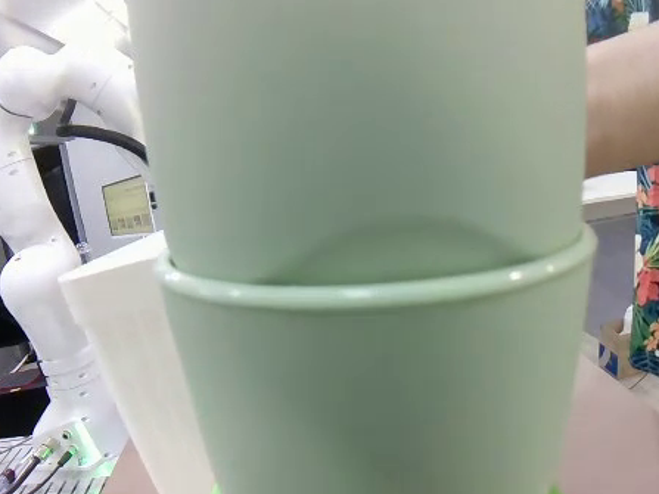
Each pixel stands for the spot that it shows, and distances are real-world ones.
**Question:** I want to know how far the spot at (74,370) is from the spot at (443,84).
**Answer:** ~0.918 m

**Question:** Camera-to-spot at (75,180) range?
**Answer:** ~3.813 m

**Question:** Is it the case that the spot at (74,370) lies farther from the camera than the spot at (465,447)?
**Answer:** yes

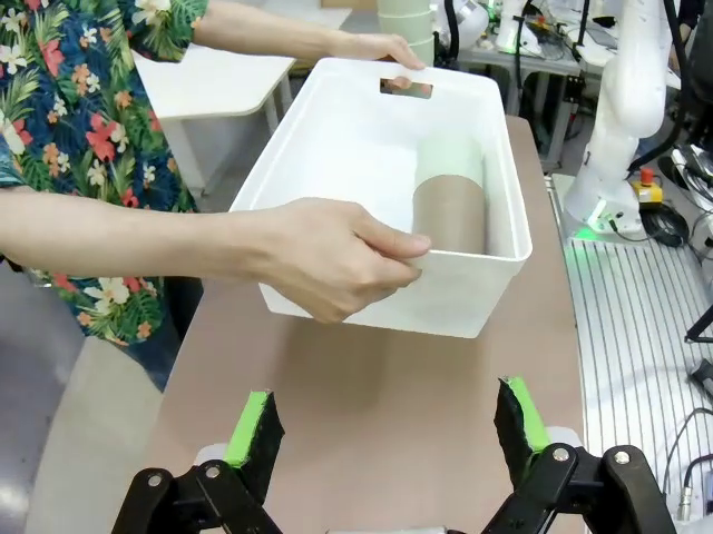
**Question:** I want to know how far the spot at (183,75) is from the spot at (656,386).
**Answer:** ~1.700 m

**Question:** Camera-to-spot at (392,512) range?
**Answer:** ~0.430 m

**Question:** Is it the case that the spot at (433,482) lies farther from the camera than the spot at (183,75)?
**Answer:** no

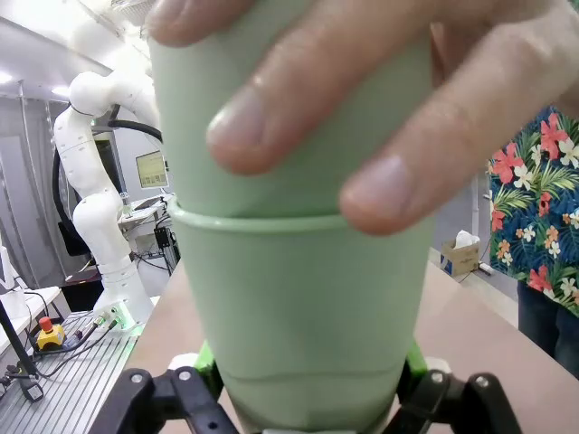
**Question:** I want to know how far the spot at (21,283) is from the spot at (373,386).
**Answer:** ~1.356 m

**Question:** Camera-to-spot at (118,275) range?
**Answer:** ~0.823 m

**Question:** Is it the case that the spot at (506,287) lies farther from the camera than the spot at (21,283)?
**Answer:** yes

